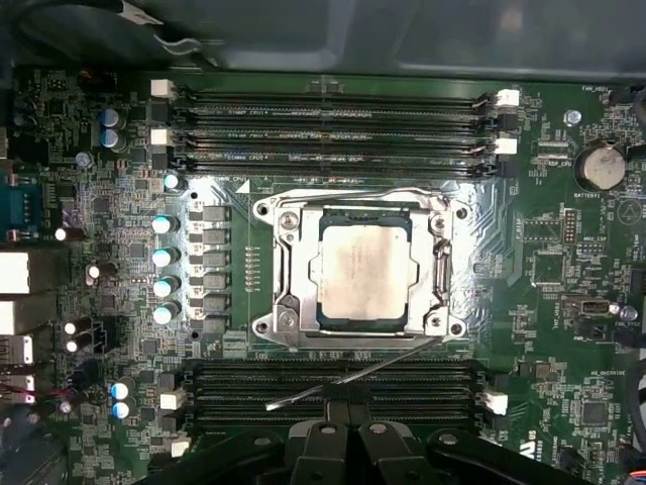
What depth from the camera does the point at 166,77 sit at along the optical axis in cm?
18.3

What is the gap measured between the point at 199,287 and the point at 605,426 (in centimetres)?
21.9

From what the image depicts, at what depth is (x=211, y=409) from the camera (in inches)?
7.61

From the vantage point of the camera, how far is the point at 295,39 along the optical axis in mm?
163

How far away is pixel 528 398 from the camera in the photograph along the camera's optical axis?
0.202 metres

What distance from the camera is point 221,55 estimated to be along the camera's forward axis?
0.177 meters

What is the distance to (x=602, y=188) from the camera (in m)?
0.188

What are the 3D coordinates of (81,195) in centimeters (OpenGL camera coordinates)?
(-11.3, 2.5, -18.6)

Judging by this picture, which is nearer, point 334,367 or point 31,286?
point 31,286

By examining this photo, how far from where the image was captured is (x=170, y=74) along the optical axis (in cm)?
18.3

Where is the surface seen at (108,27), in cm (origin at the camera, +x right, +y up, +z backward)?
(-7.9, 8.2, -14.7)

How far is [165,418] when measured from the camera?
6.96 inches

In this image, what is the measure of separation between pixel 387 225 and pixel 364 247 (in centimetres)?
1.4

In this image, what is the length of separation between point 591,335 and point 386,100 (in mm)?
155

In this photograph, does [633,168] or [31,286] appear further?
[633,168]

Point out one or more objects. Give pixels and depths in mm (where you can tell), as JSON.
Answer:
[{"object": "cpu", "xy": [363, 271], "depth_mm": 186}, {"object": "thin metal lever", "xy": [348, 380]}]

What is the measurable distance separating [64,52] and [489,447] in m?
0.206

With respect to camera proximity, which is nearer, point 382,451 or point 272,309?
point 382,451
